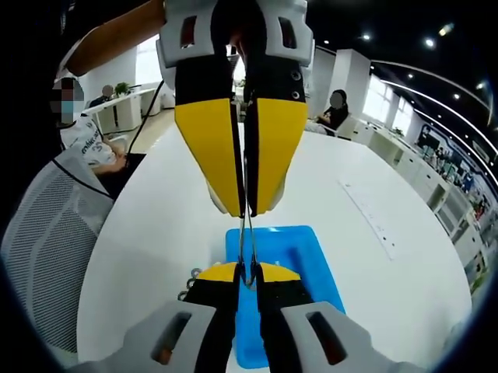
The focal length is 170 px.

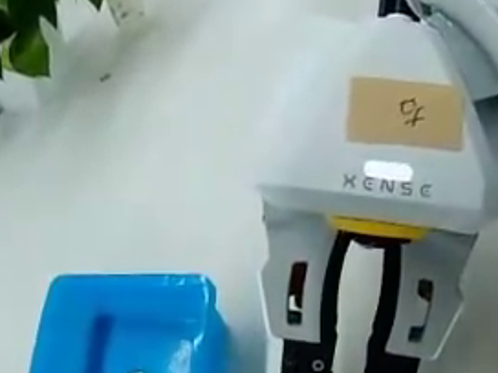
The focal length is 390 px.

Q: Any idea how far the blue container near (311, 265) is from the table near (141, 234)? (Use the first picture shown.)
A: 267 millimeters
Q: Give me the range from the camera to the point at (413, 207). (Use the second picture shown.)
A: 79 millimeters
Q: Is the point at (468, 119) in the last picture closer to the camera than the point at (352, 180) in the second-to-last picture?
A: yes
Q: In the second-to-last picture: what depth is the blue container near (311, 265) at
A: 193 millimeters
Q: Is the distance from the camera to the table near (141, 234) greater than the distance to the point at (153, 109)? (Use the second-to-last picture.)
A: no
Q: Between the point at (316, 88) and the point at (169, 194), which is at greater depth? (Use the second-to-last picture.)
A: the point at (316, 88)
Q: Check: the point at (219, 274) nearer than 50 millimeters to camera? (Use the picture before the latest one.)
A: no
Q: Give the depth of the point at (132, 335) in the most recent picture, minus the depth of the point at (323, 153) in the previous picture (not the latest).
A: -347 millimeters
